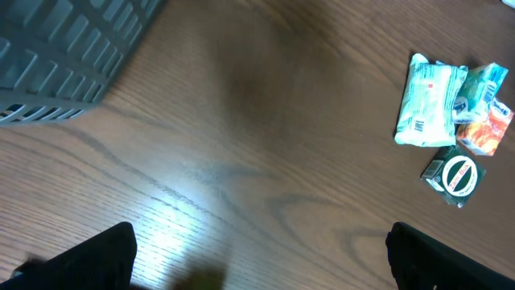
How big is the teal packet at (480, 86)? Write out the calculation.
Actual size ≈ 8.0 cm
Edge pixels: (465, 123), (491, 63)
Apparent size = √((491 − 465)² + (123 − 63)²) = 65 px
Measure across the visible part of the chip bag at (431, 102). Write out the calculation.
Actual size ≈ 11.1 cm
Edge pixels: (423, 146), (440, 63)
Apparent size = √((440 − 423)² + (146 − 63)²) = 85 px
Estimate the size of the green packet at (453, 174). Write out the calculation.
Actual size ≈ 6.9 cm
Edge pixels: (434, 157), (473, 192)
Apparent size = √((473 − 434)² + (192 − 157)²) = 52 px
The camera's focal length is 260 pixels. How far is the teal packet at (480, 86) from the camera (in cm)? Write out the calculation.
Distance from the camera = focal length × actual size ÷ apparent size = 260 × 8.0 ÷ 65 = 32.0 cm
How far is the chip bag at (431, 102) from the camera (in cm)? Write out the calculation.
Distance from the camera = focal length × actual size ÷ apparent size = 260 × 11.1 ÷ 85 = 34.0 cm
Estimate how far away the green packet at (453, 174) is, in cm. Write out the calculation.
Distance from the camera = focal length × actual size ÷ apparent size = 260 × 6.9 ÷ 52 = 34.5 cm
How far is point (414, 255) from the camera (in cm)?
7.6
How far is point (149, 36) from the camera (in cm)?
31.6
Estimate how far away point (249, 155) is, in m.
0.337
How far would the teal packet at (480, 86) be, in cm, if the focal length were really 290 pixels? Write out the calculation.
Distance from the camera = focal length × actual size ÷ apparent size = 290 × 8.0 ÷ 65 = 35.7 cm
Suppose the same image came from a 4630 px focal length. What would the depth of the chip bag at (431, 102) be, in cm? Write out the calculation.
Distance from the camera = focal length × actual size ÷ apparent size = 4630 × 11.1 ÷ 85 = 604.6 cm
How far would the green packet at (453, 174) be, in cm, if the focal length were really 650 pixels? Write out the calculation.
Distance from the camera = focal length × actual size ÷ apparent size = 650 × 6.9 ÷ 52 = 86.2 cm
